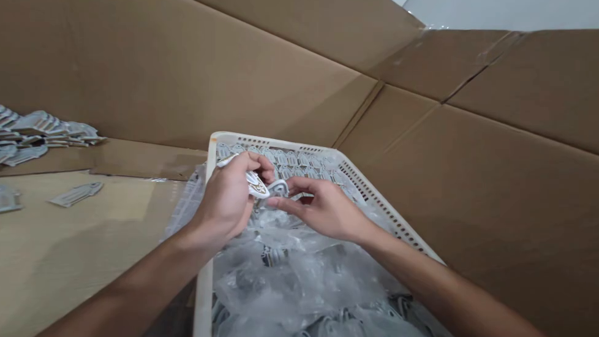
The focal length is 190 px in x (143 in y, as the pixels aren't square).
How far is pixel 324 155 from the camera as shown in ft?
2.15

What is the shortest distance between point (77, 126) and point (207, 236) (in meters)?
0.55

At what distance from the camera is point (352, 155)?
2.354ft

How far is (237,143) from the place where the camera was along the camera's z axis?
52.6 cm

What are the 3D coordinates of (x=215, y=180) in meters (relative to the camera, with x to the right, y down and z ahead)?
(-0.080, 0.016, 0.181)

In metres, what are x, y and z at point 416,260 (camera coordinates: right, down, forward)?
(0.127, 0.132, 0.221)

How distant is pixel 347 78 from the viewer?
0.60 meters

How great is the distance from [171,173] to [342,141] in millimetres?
549

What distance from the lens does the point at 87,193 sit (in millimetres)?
350

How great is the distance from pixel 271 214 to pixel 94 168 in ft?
1.36

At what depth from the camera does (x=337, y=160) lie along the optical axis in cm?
65.9

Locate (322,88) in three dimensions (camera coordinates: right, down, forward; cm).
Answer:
(7.0, -33.2, 60.8)

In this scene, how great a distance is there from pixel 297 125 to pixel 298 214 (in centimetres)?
49.5

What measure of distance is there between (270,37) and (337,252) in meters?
0.77

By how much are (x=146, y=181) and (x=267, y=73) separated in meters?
0.52

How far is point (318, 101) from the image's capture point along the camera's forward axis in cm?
62.7

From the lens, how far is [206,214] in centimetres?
17.0

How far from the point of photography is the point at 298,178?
26.4cm
